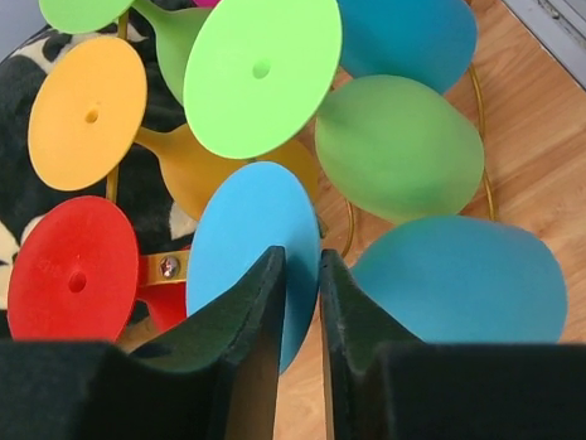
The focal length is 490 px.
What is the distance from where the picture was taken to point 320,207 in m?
0.56

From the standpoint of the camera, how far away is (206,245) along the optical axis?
178 millimetres

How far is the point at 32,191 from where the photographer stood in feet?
1.53

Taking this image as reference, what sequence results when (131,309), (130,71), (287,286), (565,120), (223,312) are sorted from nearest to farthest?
1. (223,312)
2. (287,286)
3. (131,309)
4. (130,71)
5. (565,120)

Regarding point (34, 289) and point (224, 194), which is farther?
point (34, 289)

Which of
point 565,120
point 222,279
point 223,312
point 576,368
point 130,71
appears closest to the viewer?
point 576,368

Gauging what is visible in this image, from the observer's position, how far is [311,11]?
0.562ft

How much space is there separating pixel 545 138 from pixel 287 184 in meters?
0.36

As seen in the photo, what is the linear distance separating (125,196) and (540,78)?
0.40m

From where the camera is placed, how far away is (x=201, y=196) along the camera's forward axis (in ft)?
1.00

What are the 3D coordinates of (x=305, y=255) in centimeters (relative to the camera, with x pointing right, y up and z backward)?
(0.4, -1.0, -14.3)

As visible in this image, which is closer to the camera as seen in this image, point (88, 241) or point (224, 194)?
point (224, 194)

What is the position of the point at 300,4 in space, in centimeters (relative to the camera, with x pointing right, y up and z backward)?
(0.3, 7.8, -17.5)

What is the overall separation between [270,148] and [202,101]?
0.135ft

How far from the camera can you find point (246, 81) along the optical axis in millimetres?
182

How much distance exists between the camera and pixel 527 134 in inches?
17.30

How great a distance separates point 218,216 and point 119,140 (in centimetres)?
7.1

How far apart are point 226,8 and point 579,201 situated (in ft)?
1.16

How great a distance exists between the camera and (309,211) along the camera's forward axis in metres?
0.15

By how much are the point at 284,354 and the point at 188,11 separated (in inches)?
10.00

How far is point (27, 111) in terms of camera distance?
47.7 cm

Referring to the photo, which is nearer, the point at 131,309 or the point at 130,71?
the point at 131,309

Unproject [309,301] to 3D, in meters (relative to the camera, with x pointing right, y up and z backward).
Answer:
(0.005, -0.023, -0.138)
